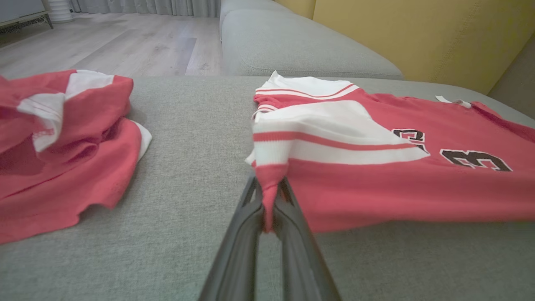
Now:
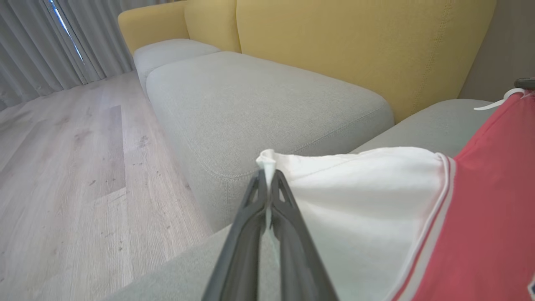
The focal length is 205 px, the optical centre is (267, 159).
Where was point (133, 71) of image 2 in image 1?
[216, 17]
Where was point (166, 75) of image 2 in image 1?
[242, 14]
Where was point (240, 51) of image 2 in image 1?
[311, 17]
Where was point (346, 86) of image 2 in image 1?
[375, 55]
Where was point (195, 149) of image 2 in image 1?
[240, 51]
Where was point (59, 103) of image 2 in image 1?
[150, 22]
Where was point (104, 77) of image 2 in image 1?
[192, 14]
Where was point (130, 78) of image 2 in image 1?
[212, 22]
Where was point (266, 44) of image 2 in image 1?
[333, 16]
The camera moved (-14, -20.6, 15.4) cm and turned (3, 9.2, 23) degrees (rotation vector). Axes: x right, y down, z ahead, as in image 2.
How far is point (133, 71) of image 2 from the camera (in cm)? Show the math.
Match in image 1: (216, 17)
Lens distortion: small
With the camera's turn undone = (216, 17) rotated by (-3, -9.2, -23) degrees = (129, 61)
Disparity in y = 61 − 71 = -10 px
Pixels from centre = 61 − 159 = -98 px
Depth = (focal length × move down − pixels from centre × move ahead) ÷ disparity = (205 × (-20.6) − (-98) × 15.4) ÷ (-10) = (-4223 − (-1509.2)) ÷ (-10) = -2713.8 ÷ (-10) = 271.4 cm
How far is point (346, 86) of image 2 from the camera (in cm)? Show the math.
Match in image 1: (375, 55)
Lens distortion: small
With the camera's turn undone = (375, 55) rotated by (-3, -9.2, -23) degrees = (292, 48)
Disparity in x = 292 − 346 = -54 px
Pixels from centre = 292 − 267 = 25 px
Depth = (focal length × move right − pixels from centre × move ahead) ÷ disparity = (205 × (-14) − 25 × 15.4) ÷ (-54) = (-2870 − 385) ÷ (-54) = -3255 ÷ (-54) = 60.3 cm
